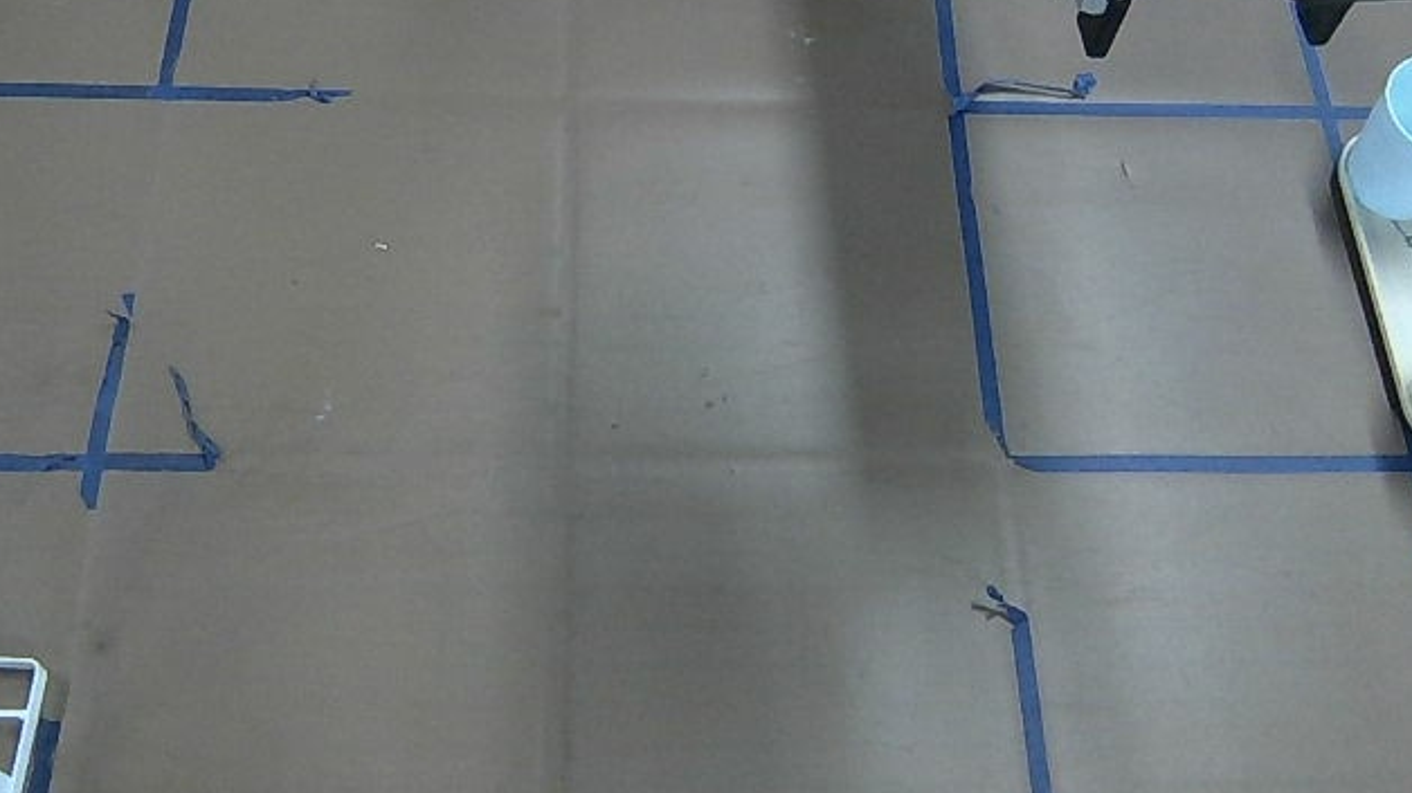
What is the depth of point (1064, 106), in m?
0.986
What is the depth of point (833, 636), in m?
0.812
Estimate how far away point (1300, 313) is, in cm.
92.1
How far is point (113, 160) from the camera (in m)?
0.937
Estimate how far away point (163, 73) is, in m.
0.969
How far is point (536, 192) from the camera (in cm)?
93.9
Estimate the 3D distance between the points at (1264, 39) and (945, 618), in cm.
45.8
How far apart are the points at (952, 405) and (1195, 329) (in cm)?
15.5
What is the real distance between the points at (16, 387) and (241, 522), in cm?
15.2
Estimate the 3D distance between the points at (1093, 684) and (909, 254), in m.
0.262
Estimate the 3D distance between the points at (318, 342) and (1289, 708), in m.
0.555
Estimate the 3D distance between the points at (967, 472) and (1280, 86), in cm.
34.7
